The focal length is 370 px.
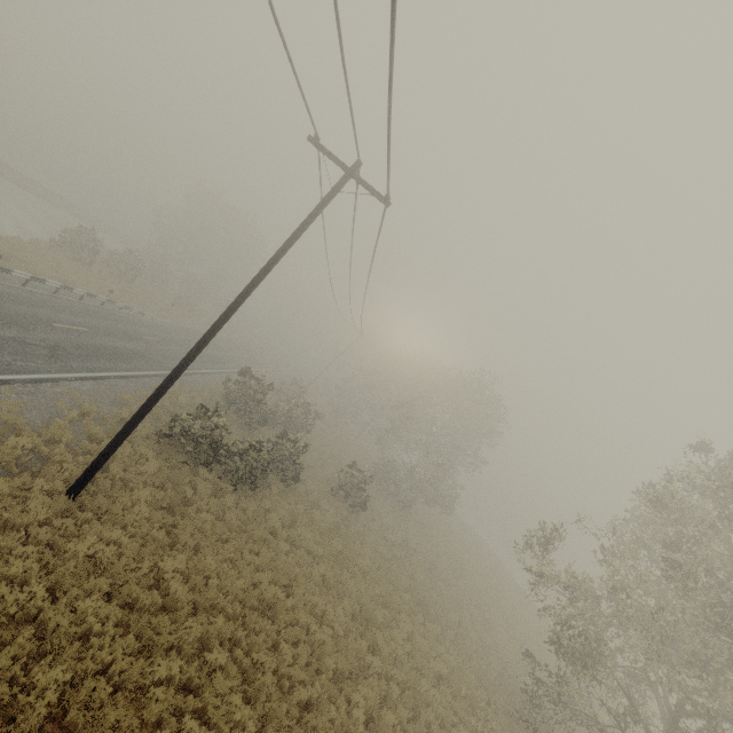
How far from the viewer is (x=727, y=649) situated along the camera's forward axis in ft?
33.8

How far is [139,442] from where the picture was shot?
47.1ft

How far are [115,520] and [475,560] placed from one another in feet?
114

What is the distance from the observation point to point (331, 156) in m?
10.2

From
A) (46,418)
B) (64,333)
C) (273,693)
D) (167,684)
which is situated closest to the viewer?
(167,684)

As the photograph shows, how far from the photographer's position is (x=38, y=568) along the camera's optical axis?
7621mm

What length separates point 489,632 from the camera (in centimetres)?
2209

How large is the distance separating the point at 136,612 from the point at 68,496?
365 cm

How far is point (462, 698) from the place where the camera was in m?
14.0

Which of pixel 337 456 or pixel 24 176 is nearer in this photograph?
pixel 337 456

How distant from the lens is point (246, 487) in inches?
656

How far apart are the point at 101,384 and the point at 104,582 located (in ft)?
35.6

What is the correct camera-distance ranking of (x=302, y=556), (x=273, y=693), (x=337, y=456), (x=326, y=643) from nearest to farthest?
(x=273, y=693) < (x=326, y=643) < (x=302, y=556) < (x=337, y=456)

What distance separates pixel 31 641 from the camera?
6.75 metres

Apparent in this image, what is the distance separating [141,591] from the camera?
8984 mm

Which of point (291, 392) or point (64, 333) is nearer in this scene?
point (64, 333)

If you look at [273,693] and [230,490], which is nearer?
[273,693]

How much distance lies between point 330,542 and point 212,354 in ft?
75.0

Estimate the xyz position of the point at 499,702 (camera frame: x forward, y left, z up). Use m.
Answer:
(15.79, -5.75, -14.48)

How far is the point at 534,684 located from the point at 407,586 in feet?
22.2
